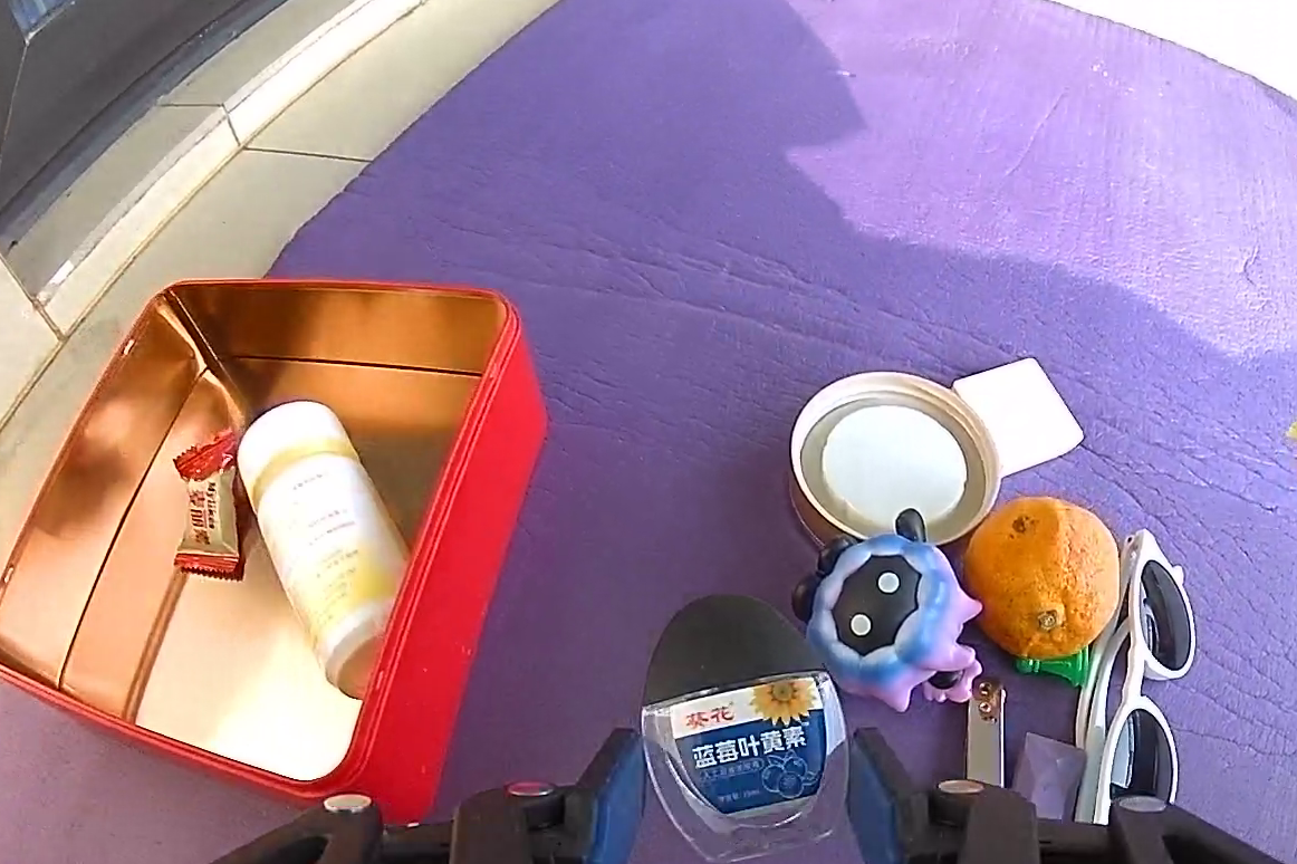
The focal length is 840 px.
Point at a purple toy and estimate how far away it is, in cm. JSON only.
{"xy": [886, 608], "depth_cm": 24.1}
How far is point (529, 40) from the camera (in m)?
0.482
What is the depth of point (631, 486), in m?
0.312
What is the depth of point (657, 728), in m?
0.150
